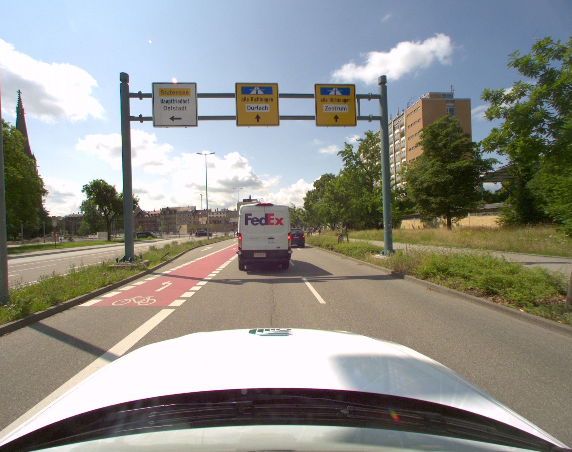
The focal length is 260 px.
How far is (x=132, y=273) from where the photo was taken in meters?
8.52

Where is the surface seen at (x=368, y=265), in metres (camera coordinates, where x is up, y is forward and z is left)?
(-1.61, 11.09, -3.33)

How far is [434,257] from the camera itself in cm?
826

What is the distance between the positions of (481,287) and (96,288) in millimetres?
8959

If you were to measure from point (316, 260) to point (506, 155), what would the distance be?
9028mm

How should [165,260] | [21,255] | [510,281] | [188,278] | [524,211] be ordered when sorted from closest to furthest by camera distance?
[510,281] → [188,278] → [165,260] → [21,255] → [524,211]

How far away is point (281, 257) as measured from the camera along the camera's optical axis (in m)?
9.31

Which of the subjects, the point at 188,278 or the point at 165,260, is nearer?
the point at 188,278

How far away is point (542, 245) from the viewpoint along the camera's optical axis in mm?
11715

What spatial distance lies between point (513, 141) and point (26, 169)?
178ft

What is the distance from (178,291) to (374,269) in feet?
23.1

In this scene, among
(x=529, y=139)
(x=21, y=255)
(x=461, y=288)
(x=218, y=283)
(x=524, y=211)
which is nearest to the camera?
(x=529, y=139)

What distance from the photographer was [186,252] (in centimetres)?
1860

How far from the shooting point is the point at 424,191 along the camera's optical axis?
25.5 meters

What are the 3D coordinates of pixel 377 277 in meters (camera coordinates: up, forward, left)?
(-1.61, 8.41, -2.82)

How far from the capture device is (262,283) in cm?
747

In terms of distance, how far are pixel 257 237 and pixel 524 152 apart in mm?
6979

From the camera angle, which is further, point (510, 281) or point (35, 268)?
point (35, 268)

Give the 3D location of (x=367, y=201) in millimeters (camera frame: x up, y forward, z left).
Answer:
(3314, 37011, -10934)

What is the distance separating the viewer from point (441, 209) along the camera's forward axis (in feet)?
79.6

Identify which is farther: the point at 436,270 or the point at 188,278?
the point at 188,278

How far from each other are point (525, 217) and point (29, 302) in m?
31.7

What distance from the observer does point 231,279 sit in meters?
8.17
